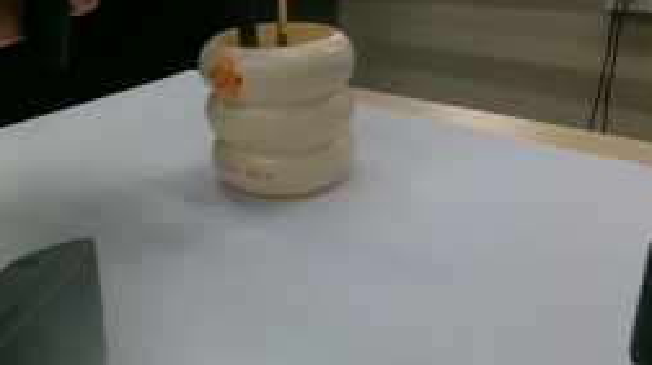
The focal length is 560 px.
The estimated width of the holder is ten centimetres.
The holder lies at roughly thirty-five centimetres from the camera.
